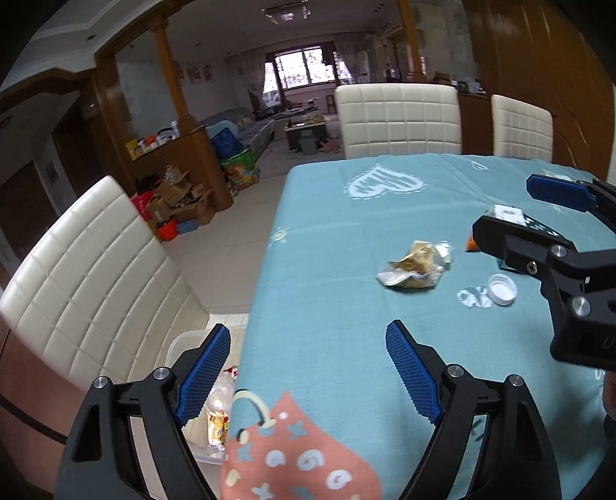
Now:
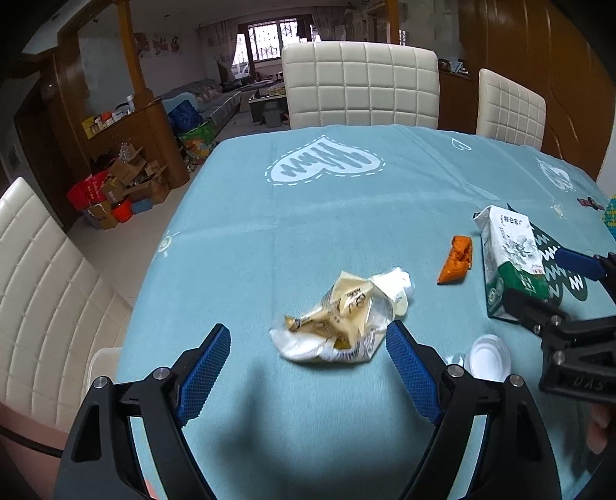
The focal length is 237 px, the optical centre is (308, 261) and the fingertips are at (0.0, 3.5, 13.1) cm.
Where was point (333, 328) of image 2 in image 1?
[415, 263]
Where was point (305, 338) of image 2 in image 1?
[400, 273]
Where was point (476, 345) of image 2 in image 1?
[492, 281]
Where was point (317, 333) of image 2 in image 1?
[406, 269]
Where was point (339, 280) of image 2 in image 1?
[414, 244]
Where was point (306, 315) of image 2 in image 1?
[400, 260]
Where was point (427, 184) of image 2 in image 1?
[457, 196]
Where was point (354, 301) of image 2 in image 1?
[423, 253]
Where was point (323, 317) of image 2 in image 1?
[409, 257]
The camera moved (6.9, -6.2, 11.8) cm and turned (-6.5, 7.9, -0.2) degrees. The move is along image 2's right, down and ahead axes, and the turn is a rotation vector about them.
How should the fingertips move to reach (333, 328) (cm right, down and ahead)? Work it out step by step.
Match in image 1: (415, 263)
Lens distortion: small
Corrected for the turn = (415, 263) rotated by (6.5, -7.9, 0.2) degrees = (378, 237)
Parallax in y = 237 − 328 = -91 px
Pixels from centre = 237 − 261 = -24 px
Depth = (focal length × move down − pixels from centre × move ahead) / parallax = (237 × (-6.2) − (-24) × 11.8) / (-91) = (-1469.4 − (-283.2)) / (-91) = -1186.2 / (-91) = 13.0 cm
Right of the camera = (x − centre x) × depth / focal length = (333 − 308) × 13.0 / 237 = 1.4 cm
Down from the camera = (y − centre y) × depth / focal length = (328 − 261) × 13.0 / 237 = 3.7 cm
Offset = (right, down, depth) − fingertips = (1.4, 3.7, 13.0) − (0.0, 3.5, 13.1) = (1.4, 0.2, -0.1) cm
Between the fingers? yes
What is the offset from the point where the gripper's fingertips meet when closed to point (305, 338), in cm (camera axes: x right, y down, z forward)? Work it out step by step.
Match in image 1: (400, 273)
Lens distortion: small
Corrected for the turn = (400, 273) rotated by (6.5, -7.9, 0.2) degrees = (364, 246)
Parallax in y = 246 − 338 = -92 px
Pixels from centre = 246 − 261 = -15 px
Depth = (focal length × move down − pixels from centre × move ahead) / parallax = (237 × (-6.2) − (-15) × 11.8) / (-92) = (-1469.4 − (-177)) / (-92) = -1292.4 / (-92) = 14.0 cm
Right of the camera ≈ -0.1 cm
Down from the camera ≈ 4.7 cm
Offset = (right, down, depth) − fingertips = (-0.1, 4.7, 14.0) − (0.0, 3.5, 13.1) = (-0.1, 1.2, 0.9) cm
Between the fingers? maybe
